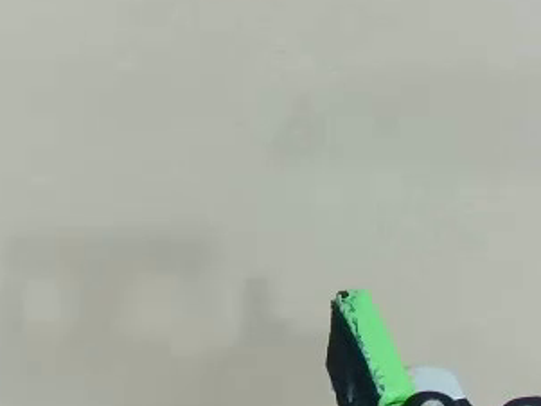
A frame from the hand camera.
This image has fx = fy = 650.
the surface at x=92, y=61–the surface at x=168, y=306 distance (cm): 10.4
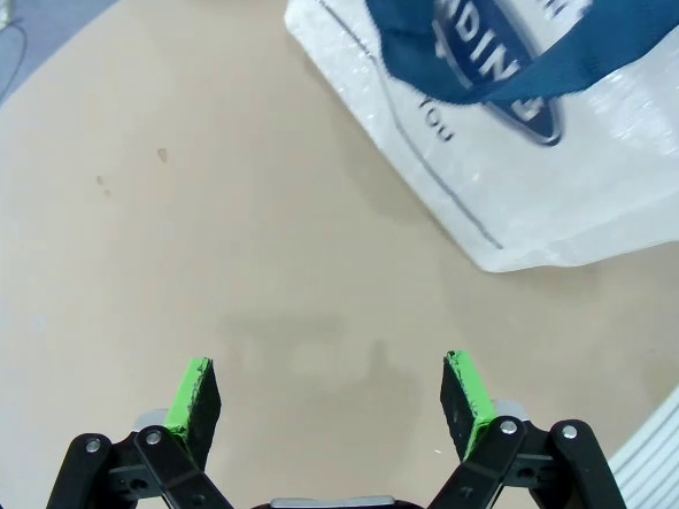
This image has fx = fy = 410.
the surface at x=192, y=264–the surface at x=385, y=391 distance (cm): 16.6
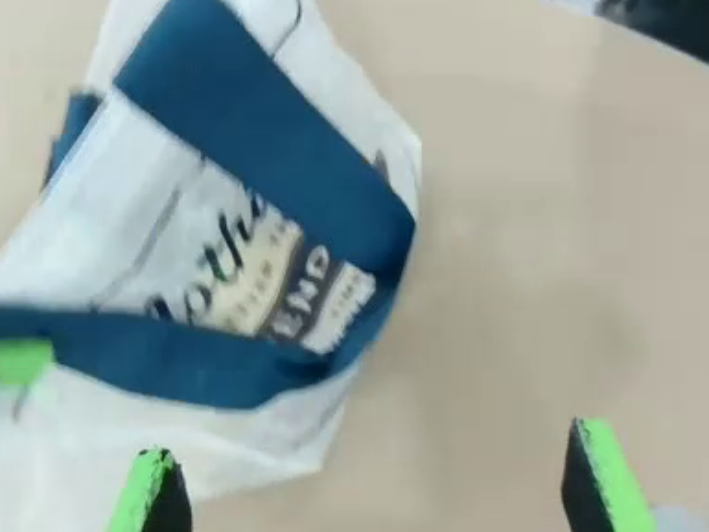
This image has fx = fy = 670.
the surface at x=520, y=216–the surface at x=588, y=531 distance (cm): 35.1
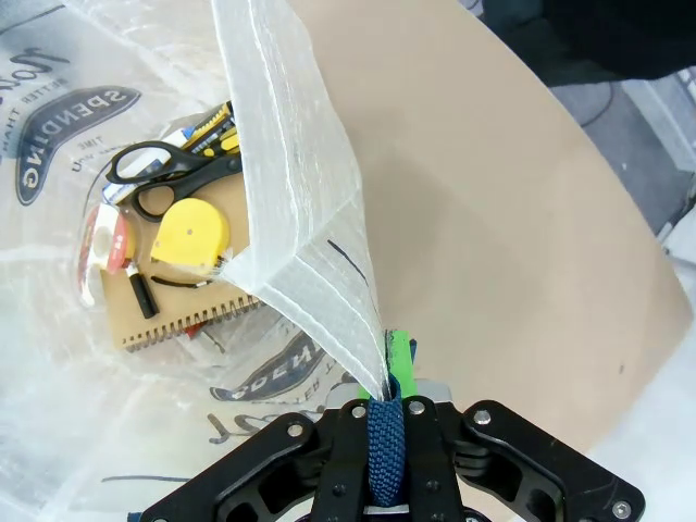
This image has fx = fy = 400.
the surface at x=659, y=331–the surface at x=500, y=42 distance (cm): 38.7
